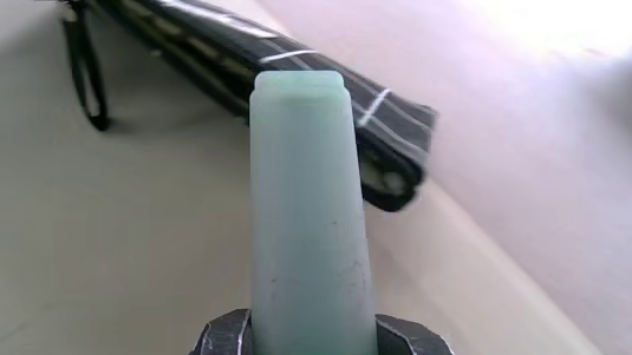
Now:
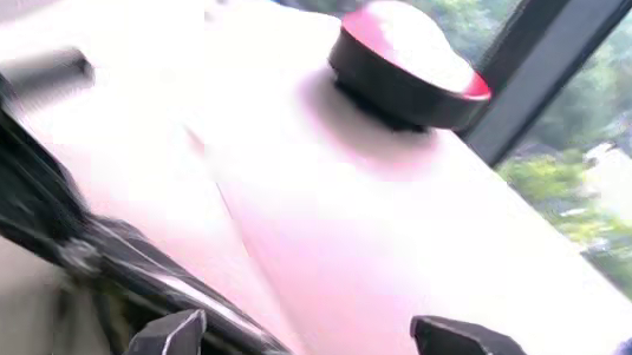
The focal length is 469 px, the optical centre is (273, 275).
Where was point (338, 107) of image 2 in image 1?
out of view
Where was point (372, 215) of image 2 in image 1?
out of view
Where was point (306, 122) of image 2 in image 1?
out of view
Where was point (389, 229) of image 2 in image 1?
out of view
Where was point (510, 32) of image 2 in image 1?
out of view
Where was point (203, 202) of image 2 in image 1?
out of view
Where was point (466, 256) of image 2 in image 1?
out of view
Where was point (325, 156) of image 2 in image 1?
out of view
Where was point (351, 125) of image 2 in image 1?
out of view
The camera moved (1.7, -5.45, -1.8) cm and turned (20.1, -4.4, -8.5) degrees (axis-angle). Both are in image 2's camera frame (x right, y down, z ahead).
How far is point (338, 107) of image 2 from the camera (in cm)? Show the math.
Match in image 1: out of view, so can't triangulate
Estimated depth ~ 51.9 cm
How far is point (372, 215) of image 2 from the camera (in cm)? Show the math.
Match in image 1: out of view, so can't triangulate
Estimated depth ~ 40.6 cm
